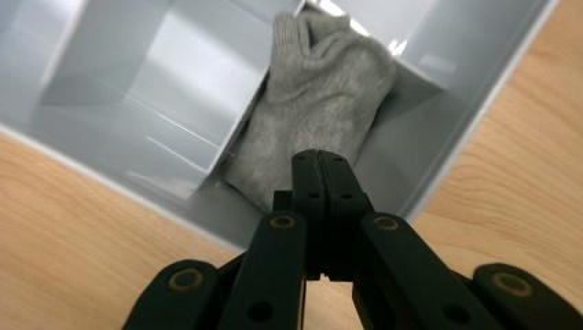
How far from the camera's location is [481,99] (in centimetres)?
8.7

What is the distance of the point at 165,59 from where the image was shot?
0.496 ft

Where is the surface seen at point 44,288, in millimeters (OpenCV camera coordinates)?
(-143, 72, 172)

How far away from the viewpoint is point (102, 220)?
6.56 inches

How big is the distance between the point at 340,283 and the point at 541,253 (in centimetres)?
12.6

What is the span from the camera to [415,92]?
0.399 feet

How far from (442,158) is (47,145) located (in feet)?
0.372

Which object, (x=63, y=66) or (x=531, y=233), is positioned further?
(x=531, y=233)

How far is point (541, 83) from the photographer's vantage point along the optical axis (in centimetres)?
16.6

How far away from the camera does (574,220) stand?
0.595ft

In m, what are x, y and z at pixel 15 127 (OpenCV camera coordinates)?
(-0.075, -0.010, 0.081)

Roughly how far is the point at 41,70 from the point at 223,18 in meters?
0.096

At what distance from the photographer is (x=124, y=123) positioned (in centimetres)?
15.5

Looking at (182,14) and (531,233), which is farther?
(531,233)

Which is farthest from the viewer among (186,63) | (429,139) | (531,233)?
(531,233)

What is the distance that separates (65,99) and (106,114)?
0.74 inches

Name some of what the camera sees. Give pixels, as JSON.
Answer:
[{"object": "grey sock", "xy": [312, 96]}]

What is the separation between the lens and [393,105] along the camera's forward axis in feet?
0.432
